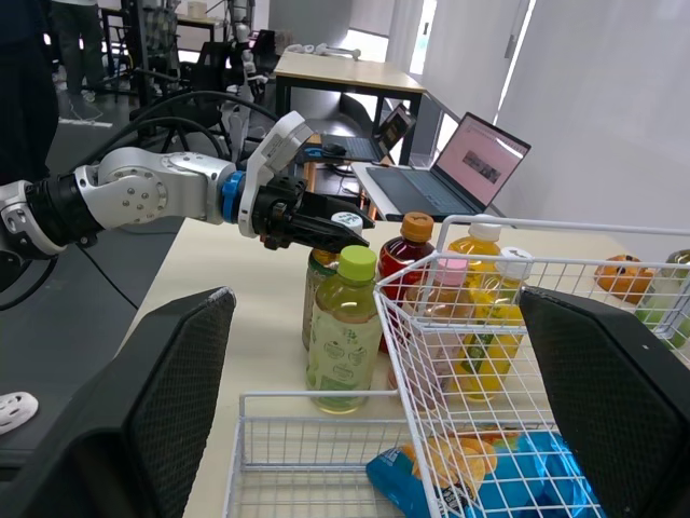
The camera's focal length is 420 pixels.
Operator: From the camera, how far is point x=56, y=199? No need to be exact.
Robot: 34 centimeters
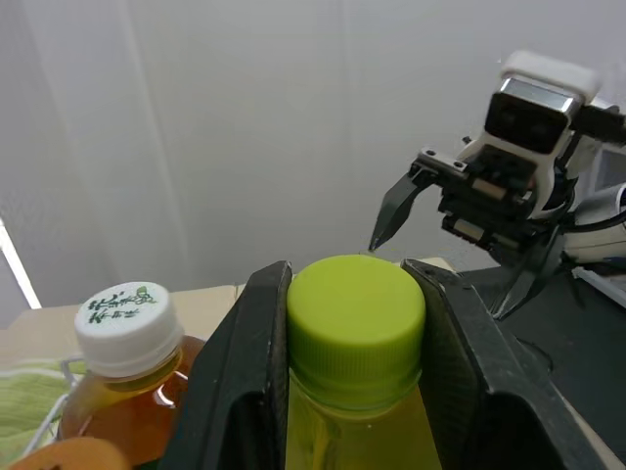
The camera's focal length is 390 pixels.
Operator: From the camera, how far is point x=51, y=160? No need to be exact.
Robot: 81 centimeters
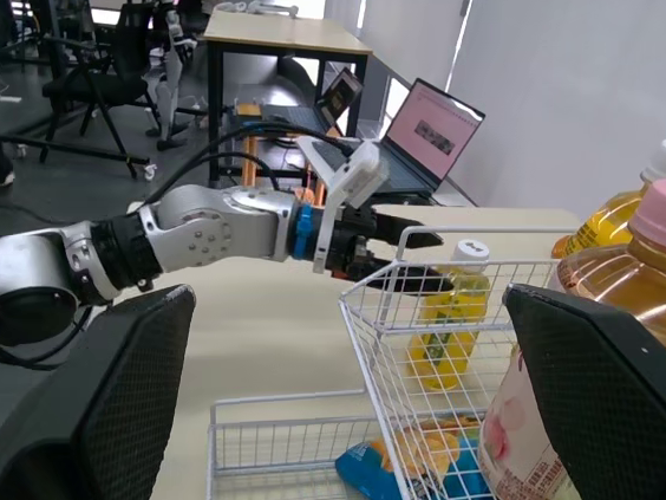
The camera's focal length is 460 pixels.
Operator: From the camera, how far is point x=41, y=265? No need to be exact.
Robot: 34 centimeters
